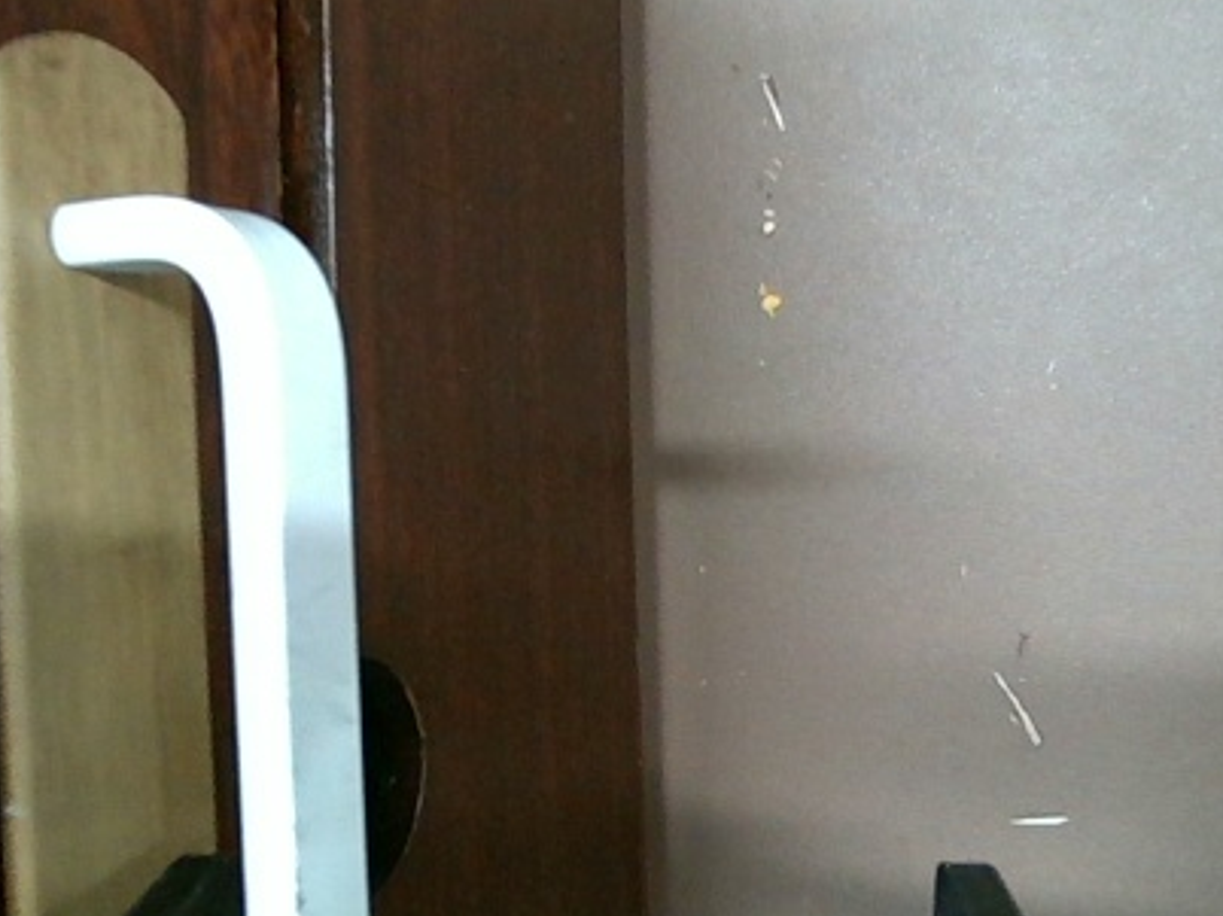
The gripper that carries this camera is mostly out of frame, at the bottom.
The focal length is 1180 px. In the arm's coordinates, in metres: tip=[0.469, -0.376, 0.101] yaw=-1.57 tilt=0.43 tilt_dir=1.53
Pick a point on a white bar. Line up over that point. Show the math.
White bar: at (290, 704)
Spot straight below the gripper: (824, 684)
Gap right in the picture ≈ -0.012 m
Gap up in the picture ≈ 0.037 m
Picture right, in the arm's axes = (cos(yaw), sin(yaw)) = (cos(-1.57), sin(-1.57)) = (0.001, -1.000)
Picture up, in the arm's axes = (-sin(yaw), cos(yaw)) = (1.000, 0.001)
Move = gap right × picture right + gap up × picture up = -0.012 × (0.001, -1.000) + 0.037 × (1.000, 0.001) = (0.037, 0.012) m
Goal = tip + move = (0.469, -0.376) + (0.037, 0.012) = (0.506, -0.364) m
Distance to move = √(0.037² + 0.012²) = 0.039 m
Lined up already (within 0.02 m)? 0.039 ≥ 0.02, so no
